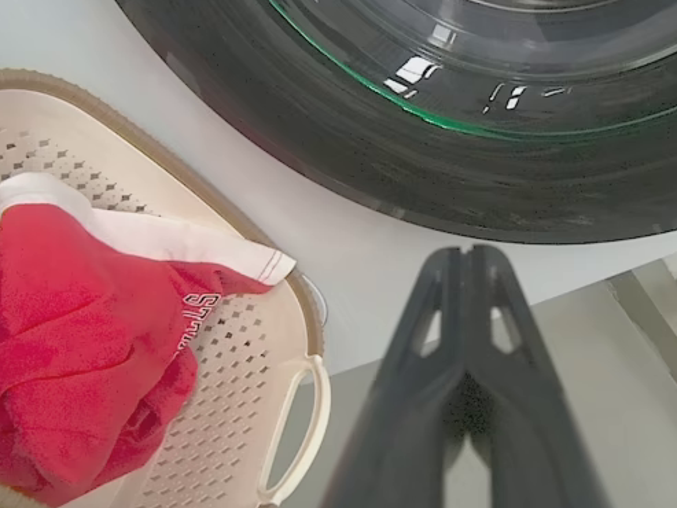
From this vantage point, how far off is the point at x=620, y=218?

37.3 cm

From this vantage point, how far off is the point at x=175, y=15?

36.6 cm

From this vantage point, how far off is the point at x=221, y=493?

46.4 cm

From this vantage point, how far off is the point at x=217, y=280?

49.5 cm

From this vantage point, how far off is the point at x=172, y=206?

49.3 cm

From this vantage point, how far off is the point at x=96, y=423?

38.3 cm

